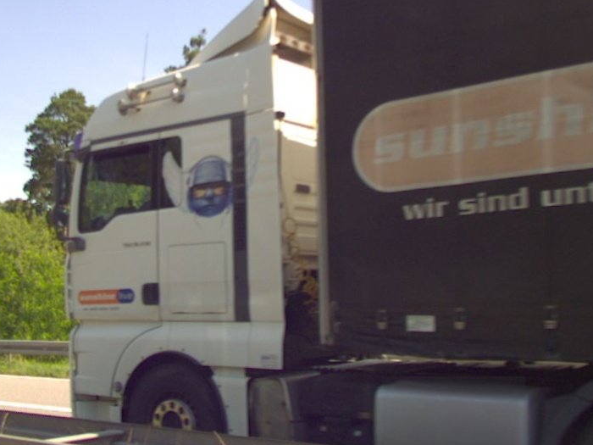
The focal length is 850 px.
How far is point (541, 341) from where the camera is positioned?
5.36m

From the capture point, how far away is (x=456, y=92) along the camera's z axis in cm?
579

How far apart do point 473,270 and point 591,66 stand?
132 cm

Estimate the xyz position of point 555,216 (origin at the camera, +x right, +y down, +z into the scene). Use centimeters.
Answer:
(174, -2, 627)

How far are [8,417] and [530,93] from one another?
8.58 meters

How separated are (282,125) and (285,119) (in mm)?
378

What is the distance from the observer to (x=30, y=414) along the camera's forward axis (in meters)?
11.6

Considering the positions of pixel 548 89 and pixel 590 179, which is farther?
pixel 548 89

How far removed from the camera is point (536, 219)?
5.49 m

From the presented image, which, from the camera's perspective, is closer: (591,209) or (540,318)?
(591,209)

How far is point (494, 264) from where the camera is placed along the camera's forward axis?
18.4 ft

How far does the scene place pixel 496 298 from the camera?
560 centimetres

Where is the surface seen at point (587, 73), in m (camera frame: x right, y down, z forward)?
(1.62, -0.81, 5.30)

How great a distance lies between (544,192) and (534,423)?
54.6 inches

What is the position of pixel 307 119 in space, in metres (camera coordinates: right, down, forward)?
(0.05, -0.70, 6.22)

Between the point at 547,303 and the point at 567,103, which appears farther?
the point at 547,303

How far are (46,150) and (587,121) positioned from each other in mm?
48912

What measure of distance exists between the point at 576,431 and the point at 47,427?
22.4 feet

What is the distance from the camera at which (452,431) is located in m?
5.69

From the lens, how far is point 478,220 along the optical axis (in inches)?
221

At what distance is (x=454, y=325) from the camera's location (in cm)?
569
